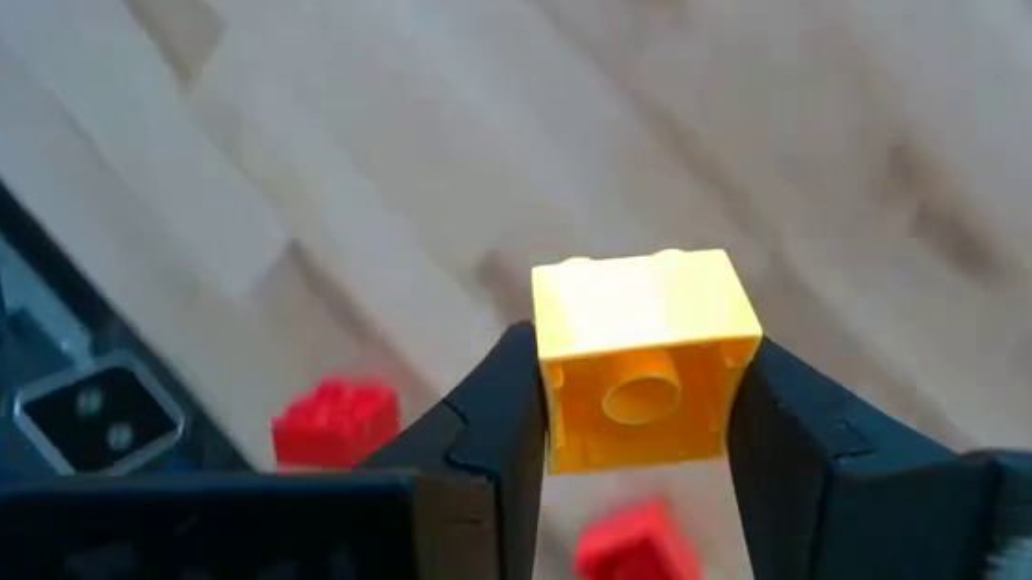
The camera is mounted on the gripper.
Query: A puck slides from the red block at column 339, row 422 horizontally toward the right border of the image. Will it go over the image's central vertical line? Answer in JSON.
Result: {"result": "yes"}
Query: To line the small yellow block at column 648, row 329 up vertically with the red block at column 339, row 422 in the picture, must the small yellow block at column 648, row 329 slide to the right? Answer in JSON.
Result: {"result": "no"}
